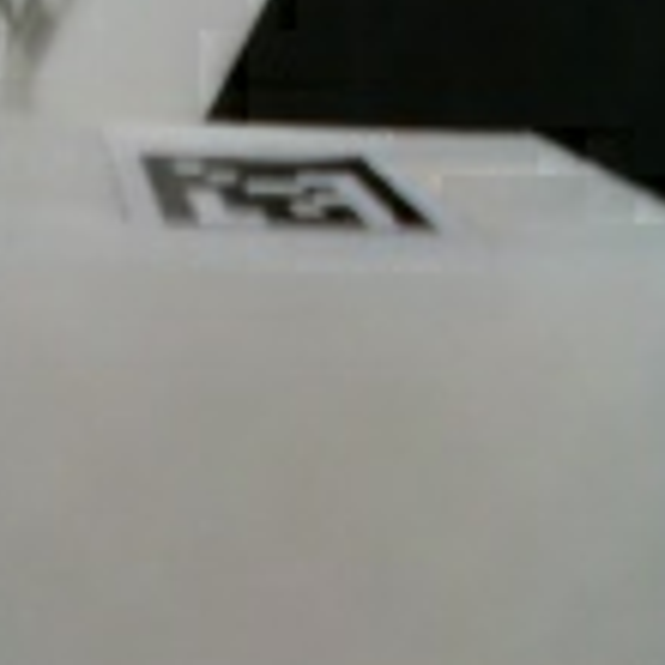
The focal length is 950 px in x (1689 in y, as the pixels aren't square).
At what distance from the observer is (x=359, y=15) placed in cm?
23.1

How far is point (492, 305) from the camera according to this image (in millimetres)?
64

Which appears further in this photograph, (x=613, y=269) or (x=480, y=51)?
(x=480, y=51)

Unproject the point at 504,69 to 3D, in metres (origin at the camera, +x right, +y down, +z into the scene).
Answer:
(0.042, -0.036, 0.243)

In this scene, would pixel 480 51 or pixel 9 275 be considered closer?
pixel 9 275

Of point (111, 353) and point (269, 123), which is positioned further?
point (269, 123)

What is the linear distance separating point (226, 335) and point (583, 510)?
0.027m

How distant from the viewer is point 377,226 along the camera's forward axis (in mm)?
66

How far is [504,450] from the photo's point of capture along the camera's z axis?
0.217 feet

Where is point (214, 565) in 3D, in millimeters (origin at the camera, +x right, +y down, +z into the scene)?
(-8, 9, 61)

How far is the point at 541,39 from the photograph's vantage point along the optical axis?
0.804 feet

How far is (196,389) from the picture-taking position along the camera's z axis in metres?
0.060

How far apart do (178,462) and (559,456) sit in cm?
2.6

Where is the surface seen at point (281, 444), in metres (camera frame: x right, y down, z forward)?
(-0.003, 0.004, 0.062)

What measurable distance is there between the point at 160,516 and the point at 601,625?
0.032 meters

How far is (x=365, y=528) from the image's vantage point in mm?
64

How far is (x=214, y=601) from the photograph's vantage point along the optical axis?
62 millimetres

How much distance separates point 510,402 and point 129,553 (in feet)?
0.086

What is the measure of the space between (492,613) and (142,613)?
0.025 meters

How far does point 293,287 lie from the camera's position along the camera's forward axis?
0.199 feet
